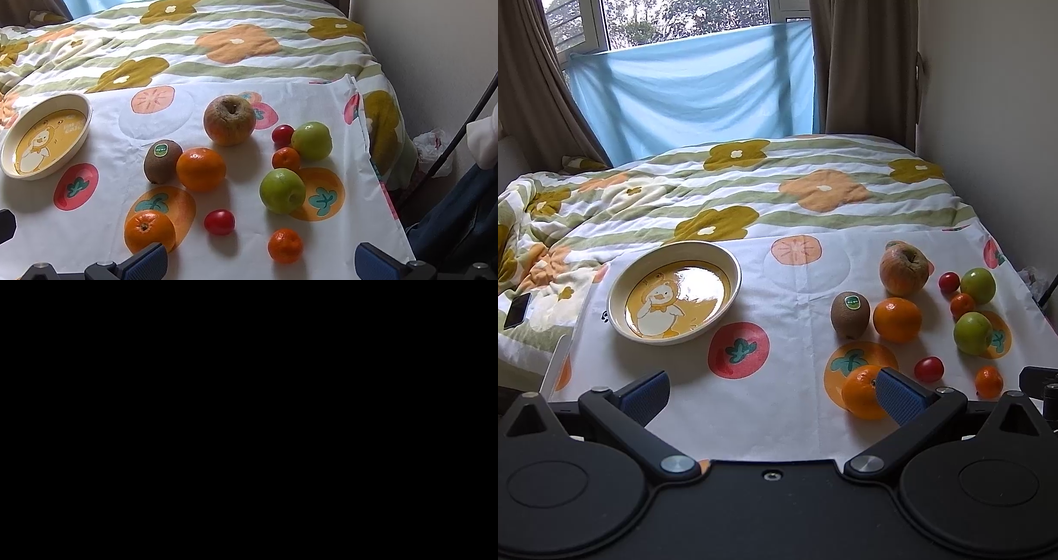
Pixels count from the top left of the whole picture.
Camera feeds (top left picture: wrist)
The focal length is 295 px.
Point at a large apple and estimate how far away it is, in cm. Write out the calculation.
Pixel: (229, 120)
Endpoints: (203, 120), (256, 120)
Span in the image = 256 - 203 = 53 px
Actual span ≈ 7.2 cm
Distance from the camera = focal length × actual span / span in the image = 295 × 7.2 / 53 = 40.1 cm
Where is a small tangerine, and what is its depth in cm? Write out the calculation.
Pixel: (286, 159)
Endpoints: (272, 156), (300, 160)
Span in the image = √((300 - 272)² + (160 - 156)²) = 28 px
Actual span ≈ 3.6 cm
Distance from the camera = focal length × actual span / span in the image = 295 × 3.6 / 28 = 37.9 cm
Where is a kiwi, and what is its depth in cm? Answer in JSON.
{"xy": [160, 161], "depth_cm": 35.8}
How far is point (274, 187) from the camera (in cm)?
32.9
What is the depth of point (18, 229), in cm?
32.1
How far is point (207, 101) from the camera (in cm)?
47.9
